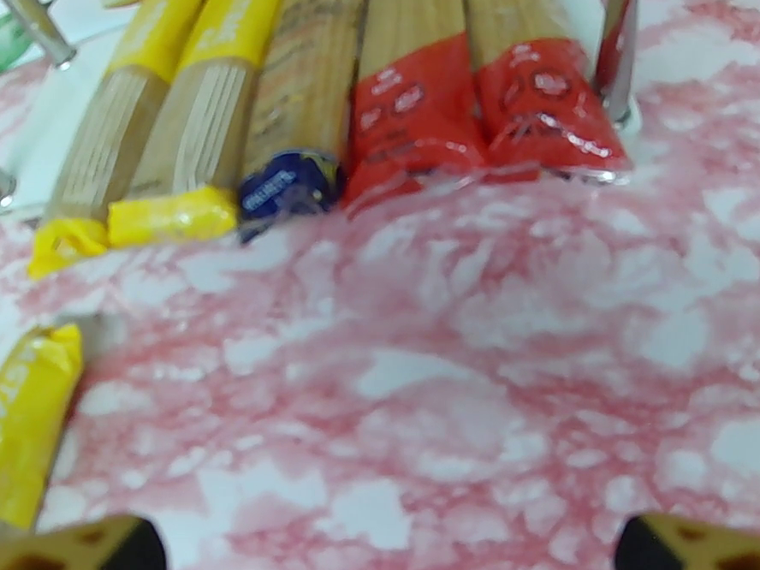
| the yellow PASTATIME spaghetti pack located at (179, 196) L/R of the gripper | Left |
| vertical TCP jog to the red spaghetti pack located at (414, 123) in wrist frame | 2.9 cm up |
| the red spaghetti pack located at (414, 123) z distance from camera | 26.9 cm |
| fingertips to the yellow PASTATIME spaghetti pack located at (179, 196) along approach axis | 22.7 cm |
| lateral correction for the red spaghetti pack located at (414, 123) | 1.0 cm right |
